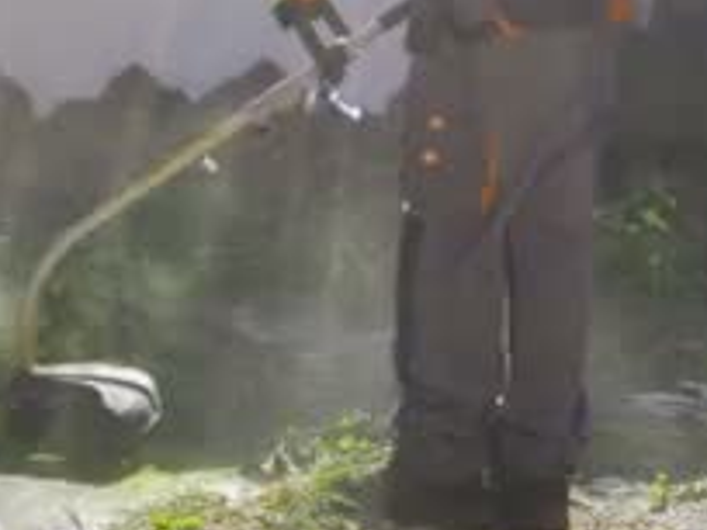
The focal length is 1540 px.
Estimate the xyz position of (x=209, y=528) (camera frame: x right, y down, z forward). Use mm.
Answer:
(-281, 516, 3006)

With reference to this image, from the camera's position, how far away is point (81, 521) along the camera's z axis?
316cm

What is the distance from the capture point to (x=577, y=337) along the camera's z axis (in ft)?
9.84

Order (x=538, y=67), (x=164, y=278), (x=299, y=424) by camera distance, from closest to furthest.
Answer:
(x=538, y=67), (x=299, y=424), (x=164, y=278)

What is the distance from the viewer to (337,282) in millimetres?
5773

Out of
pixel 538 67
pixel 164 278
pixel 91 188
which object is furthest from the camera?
pixel 91 188

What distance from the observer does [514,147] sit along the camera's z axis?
291 centimetres

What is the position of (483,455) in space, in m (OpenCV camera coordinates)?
(0.25, 0.37, 3.02)

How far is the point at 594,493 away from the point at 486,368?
0.72 meters

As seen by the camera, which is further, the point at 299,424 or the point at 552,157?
the point at 299,424

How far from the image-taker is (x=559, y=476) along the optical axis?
2997 millimetres

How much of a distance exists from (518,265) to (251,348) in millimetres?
1946

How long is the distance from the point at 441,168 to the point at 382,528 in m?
0.74

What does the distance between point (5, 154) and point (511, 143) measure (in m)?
4.65

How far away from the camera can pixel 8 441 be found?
3.73 metres

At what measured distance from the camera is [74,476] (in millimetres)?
3502

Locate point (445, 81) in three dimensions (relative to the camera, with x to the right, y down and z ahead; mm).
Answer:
(169, -347, 2966)

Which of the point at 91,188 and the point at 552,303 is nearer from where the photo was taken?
the point at 552,303

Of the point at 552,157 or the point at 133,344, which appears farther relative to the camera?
the point at 133,344

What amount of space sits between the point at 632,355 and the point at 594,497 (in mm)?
1572

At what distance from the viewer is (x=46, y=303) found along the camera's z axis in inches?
179

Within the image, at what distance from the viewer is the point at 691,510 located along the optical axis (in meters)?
3.45

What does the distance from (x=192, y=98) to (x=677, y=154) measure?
2.29 metres
